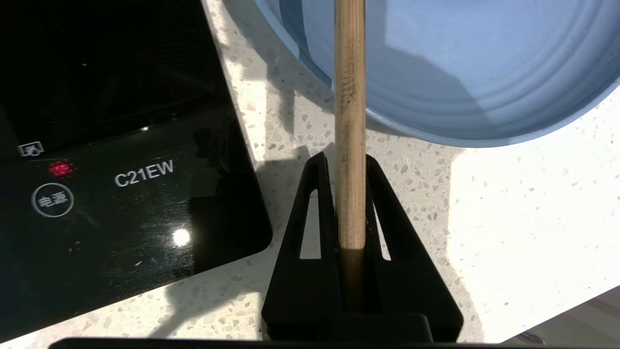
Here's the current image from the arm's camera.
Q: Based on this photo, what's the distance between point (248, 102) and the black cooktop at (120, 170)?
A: 5.5 cm.
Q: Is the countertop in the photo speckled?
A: Yes, the countertop is speckled.
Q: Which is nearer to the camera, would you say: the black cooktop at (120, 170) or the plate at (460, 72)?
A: The black cooktop.
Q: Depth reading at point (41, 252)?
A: 11.4 cm.
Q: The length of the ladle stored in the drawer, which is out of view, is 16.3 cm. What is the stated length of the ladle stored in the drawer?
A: The stated length of the ladle is 16.3 cm.
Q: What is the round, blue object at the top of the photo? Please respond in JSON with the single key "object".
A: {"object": "plate"}
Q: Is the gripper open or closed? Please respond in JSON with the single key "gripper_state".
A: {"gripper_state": "closed"}
